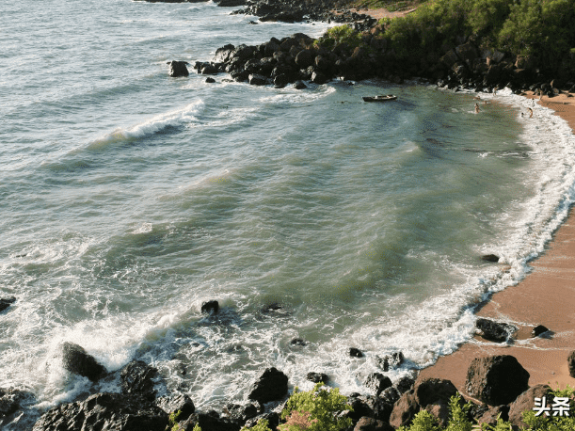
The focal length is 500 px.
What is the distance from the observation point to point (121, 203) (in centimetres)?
2886

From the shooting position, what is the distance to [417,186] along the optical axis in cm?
2978

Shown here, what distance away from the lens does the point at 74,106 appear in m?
45.7

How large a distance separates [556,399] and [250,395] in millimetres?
8912

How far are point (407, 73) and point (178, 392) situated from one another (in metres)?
48.9

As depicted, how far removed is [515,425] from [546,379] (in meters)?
4.49

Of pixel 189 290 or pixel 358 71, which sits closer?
pixel 189 290

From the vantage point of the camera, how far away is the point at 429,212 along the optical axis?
26830 mm

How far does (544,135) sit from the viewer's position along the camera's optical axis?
123 feet

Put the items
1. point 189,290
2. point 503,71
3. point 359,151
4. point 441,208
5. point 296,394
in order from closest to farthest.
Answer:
point 296,394 < point 189,290 < point 441,208 < point 359,151 < point 503,71

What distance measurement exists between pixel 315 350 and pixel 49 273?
12.8 meters

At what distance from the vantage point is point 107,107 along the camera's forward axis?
46308 millimetres

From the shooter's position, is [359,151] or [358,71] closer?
[359,151]

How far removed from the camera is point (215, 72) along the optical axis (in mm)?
59605

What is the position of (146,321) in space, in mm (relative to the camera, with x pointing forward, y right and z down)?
(19874, -5547, 4167)

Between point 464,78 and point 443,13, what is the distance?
10152 mm

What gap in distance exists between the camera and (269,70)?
57884 millimetres

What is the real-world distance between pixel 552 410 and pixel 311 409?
5457 mm

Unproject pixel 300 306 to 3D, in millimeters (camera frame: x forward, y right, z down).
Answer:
(20447, 547, 3716)

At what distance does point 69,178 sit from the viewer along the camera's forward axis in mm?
32355

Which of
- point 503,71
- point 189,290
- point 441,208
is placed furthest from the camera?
point 503,71

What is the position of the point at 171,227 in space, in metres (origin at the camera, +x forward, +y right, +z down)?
(26.28, -6.02, 0.61)
